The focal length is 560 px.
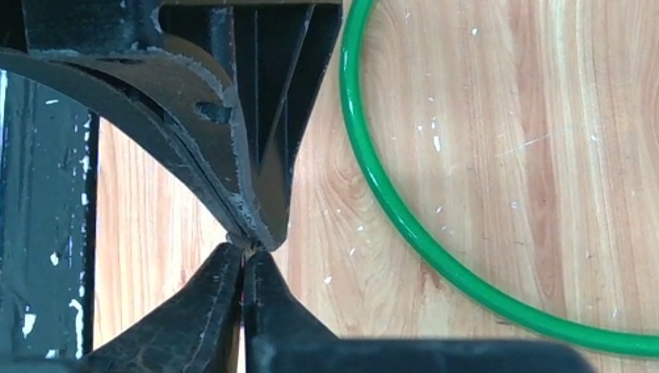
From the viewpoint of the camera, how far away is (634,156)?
324 millimetres

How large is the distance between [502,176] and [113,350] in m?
0.281

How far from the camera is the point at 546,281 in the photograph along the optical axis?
0.318m

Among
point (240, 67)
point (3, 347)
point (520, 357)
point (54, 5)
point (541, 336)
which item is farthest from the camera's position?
point (3, 347)

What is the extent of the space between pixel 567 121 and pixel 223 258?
0.256 m

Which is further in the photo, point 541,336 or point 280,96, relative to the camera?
point 541,336

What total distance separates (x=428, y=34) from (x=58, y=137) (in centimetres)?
24.4

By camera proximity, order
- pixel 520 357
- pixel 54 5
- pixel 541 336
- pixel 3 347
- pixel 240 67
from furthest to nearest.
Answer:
pixel 3 347 → pixel 541 336 → pixel 240 67 → pixel 54 5 → pixel 520 357

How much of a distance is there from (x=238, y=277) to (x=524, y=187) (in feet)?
0.771

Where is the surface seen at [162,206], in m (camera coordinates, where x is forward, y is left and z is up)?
(0.342, 0.105, -0.013)

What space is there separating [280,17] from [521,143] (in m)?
0.223

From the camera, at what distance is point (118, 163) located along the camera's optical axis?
13.74 inches

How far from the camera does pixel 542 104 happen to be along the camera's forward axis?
0.333 meters

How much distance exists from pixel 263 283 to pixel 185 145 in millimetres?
41

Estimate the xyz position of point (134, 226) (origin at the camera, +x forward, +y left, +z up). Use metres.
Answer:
(0.342, 0.122, -0.025)

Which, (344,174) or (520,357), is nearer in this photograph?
(520,357)

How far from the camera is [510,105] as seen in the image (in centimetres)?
33.4

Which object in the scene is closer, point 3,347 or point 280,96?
point 280,96

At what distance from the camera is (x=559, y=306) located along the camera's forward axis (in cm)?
31.6

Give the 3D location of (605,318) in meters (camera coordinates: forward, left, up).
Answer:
(0.313, -0.144, -0.070)

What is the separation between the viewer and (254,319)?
95mm

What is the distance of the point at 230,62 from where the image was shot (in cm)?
10.9

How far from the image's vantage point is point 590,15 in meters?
0.338
